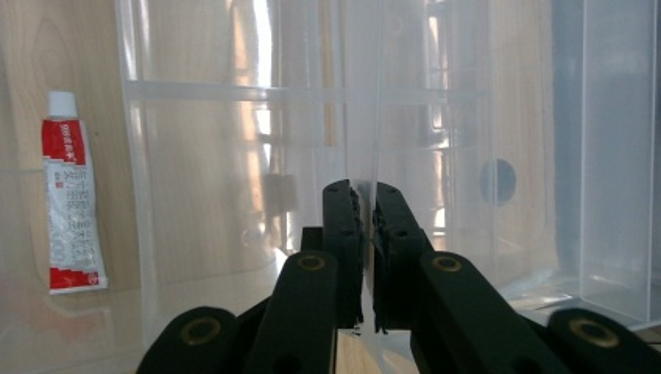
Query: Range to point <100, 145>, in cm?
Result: 23.9 cm
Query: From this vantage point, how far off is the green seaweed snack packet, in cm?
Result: I can't find the green seaweed snack packet in this picture.
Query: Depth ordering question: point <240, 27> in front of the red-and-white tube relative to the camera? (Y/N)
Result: N
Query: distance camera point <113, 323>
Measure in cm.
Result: 24.7 cm
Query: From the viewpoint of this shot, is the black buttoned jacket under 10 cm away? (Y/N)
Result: I don't see any black buttoned jacket in this image.
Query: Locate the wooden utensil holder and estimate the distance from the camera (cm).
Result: I can't spot any wooden utensil holder.
